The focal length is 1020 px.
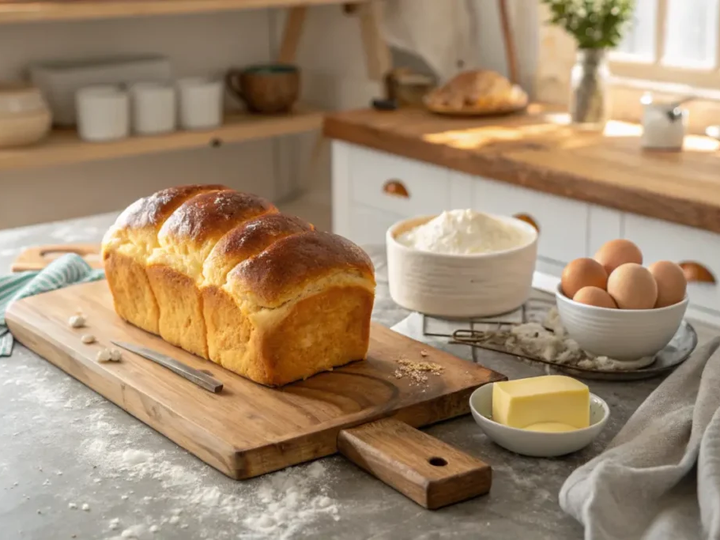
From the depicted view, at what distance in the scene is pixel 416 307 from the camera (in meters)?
1.30

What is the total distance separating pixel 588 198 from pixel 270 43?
6.43ft

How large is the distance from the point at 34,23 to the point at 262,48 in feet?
2.85

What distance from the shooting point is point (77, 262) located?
1.57 m

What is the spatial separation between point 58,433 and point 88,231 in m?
0.94

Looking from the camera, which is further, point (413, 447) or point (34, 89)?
point (34, 89)

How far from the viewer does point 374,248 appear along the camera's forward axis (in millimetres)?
1671

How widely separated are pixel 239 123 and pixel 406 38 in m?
0.61

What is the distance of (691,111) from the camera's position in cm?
271

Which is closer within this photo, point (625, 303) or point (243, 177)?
point (625, 303)

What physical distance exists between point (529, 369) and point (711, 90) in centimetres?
177

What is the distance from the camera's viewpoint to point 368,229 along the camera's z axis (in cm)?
288

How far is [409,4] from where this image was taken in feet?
10.6

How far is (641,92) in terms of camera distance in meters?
2.85

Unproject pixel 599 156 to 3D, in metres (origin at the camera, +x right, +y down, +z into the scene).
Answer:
(0.55, -0.26, 2.32)

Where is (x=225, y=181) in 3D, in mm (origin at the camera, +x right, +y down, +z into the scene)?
(-501, -330, 3787)

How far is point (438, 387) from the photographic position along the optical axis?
108 cm

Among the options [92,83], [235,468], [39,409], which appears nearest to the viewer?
[235,468]

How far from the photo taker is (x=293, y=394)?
109 cm

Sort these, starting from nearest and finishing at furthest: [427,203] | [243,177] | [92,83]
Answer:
[427,203], [92,83], [243,177]

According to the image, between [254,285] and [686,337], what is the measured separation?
525 millimetres

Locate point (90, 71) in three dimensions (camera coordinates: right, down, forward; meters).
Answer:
(-0.83, -0.61, 3.11)

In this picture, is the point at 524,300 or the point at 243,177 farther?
the point at 243,177
